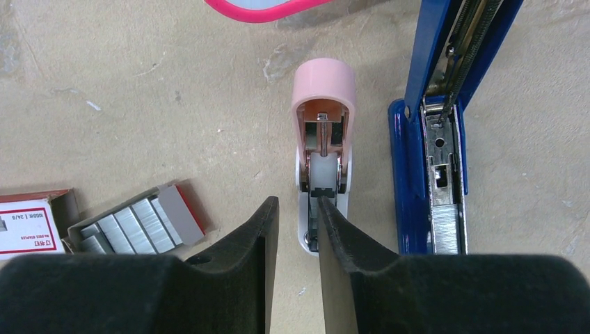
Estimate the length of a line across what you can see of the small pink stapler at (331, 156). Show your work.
Real span: about 2.6 cm
Edge pixels: (296, 155), (351, 158)
Span in pixels = sqrt((351 - 296)^2 + (158 - 155)^2) = 55 px
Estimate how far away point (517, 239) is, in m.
0.167
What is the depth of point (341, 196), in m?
0.157
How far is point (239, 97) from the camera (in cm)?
16.8
